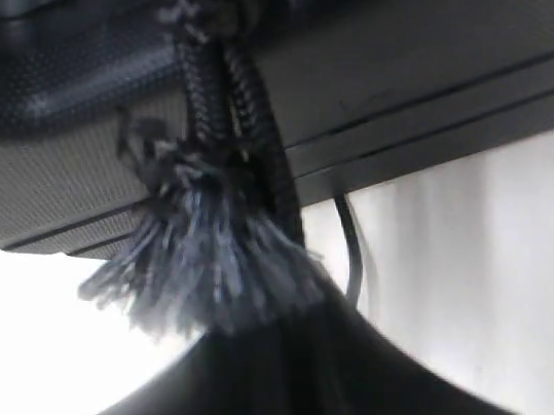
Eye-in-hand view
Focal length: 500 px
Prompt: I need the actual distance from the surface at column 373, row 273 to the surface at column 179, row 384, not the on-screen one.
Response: about 8.4in

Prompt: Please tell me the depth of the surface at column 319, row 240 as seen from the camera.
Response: about 11.2in

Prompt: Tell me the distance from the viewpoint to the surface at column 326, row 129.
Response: about 7.5in

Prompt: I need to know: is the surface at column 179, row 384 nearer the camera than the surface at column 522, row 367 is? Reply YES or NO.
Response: YES

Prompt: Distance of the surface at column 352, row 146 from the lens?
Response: about 8.3in

